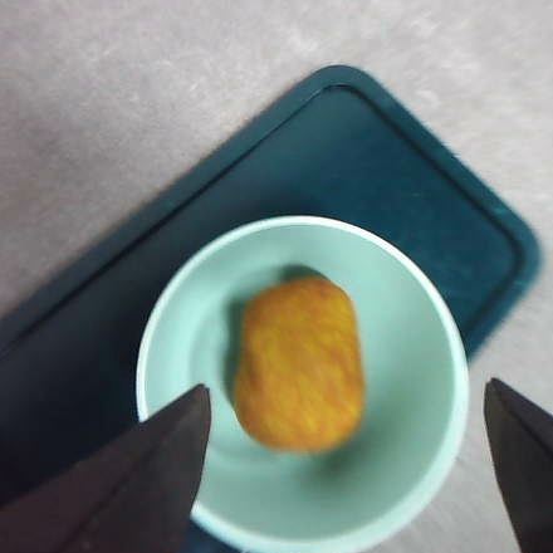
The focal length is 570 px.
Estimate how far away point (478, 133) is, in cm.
33.2
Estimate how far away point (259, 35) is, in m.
0.32
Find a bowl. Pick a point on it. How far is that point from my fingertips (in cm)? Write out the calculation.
Where the fingertips would meet: pixel (354, 398), depth ≈ 12.3 cm
Bowl: pixel (319, 505), depth ≈ 22.1 cm
Ahead = object depth - fingertip depth = 22.1 - 12.3 = 9.8 cm
Right of the fingertips ≈ -1.3 cm
Down from the fingertips ≈ 6.5 cm
Straight-line distance = √(ahead² + right² + down²) = √(9.8² + (-1.3)² + 6.5²) = 11.8 cm
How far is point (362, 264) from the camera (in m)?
0.25
